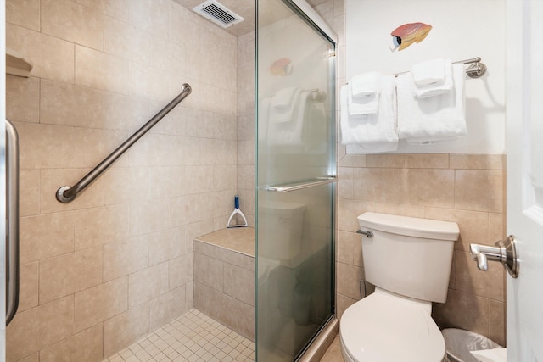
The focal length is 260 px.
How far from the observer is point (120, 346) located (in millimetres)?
1516

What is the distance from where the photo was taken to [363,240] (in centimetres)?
143

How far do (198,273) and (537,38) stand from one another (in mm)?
2022

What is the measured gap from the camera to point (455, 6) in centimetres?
131

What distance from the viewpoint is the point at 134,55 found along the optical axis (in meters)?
1.56

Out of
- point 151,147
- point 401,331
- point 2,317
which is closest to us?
point 2,317

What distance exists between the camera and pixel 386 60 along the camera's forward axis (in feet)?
4.95

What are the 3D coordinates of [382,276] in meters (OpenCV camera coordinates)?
(0.58, 0.51, 1.35)

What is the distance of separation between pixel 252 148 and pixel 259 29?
1271mm

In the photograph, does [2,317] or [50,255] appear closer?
[2,317]

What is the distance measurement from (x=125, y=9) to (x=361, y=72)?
1465 millimetres

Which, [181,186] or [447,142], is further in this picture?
[181,186]

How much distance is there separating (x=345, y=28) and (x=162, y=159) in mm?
1472

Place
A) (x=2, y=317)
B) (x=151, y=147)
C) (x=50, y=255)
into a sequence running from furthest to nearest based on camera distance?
(x=151, y=147) > (x=50, y=255) > (x=2, y=317)

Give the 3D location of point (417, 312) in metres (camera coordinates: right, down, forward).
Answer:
(0.67, 0.60, 1.17)

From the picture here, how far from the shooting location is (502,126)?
1.23m

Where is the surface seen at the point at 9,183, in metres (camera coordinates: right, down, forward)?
(-0.42, 0.00, 0.41)

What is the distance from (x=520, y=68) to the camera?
387 millimetres

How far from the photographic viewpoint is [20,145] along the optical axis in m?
1.14

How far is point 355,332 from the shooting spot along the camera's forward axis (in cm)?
103

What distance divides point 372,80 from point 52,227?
174 cm

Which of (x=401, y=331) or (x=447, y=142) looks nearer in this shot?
(x=401, y=331)

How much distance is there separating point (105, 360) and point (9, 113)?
136 centimetres
